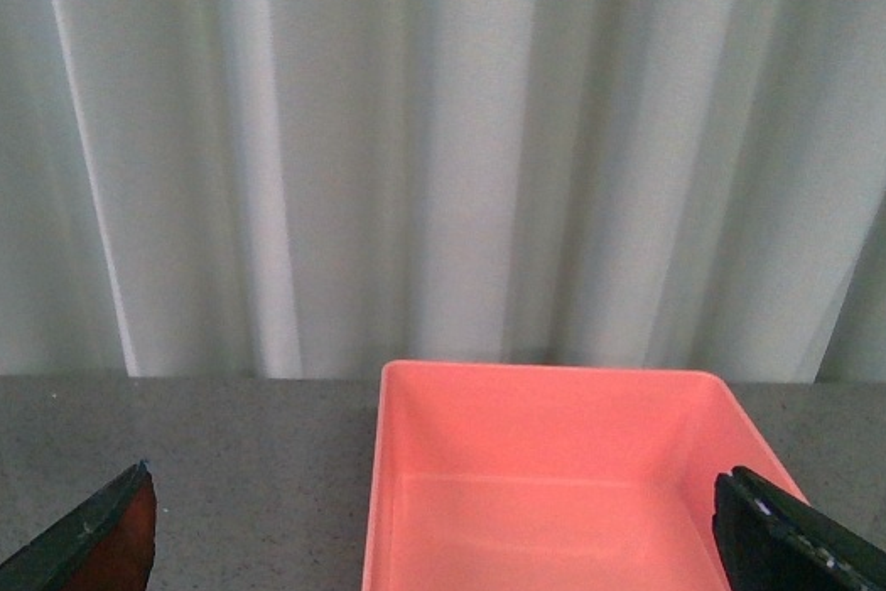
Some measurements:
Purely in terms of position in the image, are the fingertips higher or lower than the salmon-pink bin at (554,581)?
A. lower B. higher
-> B
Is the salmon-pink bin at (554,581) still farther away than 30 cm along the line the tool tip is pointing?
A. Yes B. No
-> B
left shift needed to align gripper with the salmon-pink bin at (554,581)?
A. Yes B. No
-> B
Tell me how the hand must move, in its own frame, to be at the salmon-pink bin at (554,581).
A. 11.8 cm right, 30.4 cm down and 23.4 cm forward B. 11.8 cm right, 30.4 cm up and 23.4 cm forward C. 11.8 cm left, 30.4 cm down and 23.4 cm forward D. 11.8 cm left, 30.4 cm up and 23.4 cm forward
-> A
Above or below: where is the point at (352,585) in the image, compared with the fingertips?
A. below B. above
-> A
